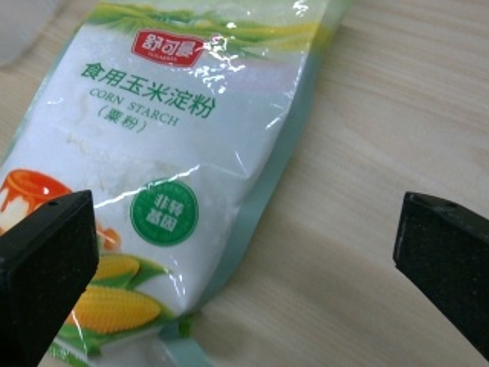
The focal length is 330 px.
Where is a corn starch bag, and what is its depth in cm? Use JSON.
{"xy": [161, 167], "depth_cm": 13.3}
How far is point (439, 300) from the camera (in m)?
0.079
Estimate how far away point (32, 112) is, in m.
0.157
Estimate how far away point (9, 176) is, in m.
0.139
